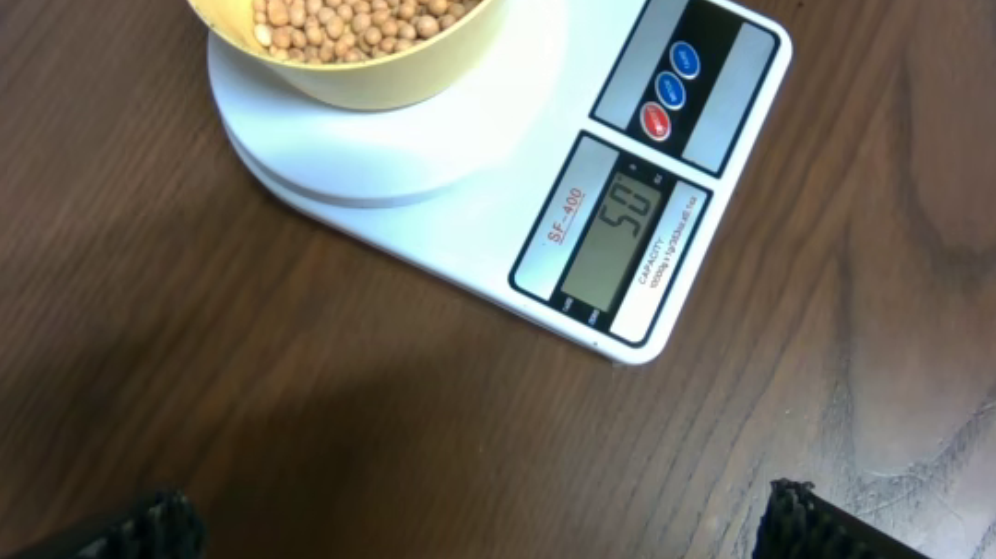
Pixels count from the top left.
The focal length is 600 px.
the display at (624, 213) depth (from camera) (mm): 224
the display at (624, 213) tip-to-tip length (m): 0.05
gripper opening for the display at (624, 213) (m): 0.02
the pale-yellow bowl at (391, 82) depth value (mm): 193
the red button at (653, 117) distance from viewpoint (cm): 23
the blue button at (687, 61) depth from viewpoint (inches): 9
